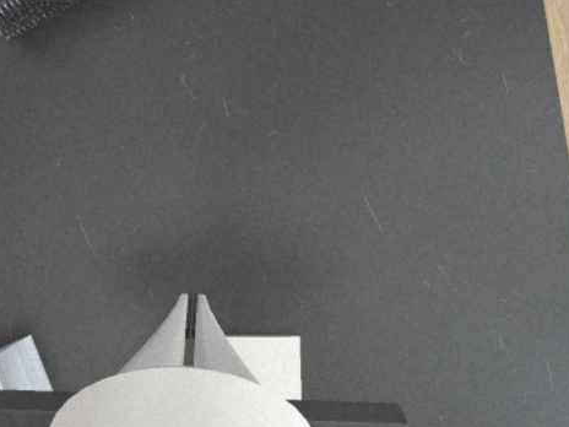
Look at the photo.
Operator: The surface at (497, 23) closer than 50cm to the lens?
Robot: Yes.
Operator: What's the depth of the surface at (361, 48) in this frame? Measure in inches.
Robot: Approx. 9.6in.
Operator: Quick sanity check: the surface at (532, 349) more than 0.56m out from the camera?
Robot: No.
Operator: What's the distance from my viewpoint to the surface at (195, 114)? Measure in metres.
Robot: Approx. 0.225m.
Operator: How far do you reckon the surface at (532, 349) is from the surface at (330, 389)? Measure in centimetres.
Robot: Approx. 10.9cm.
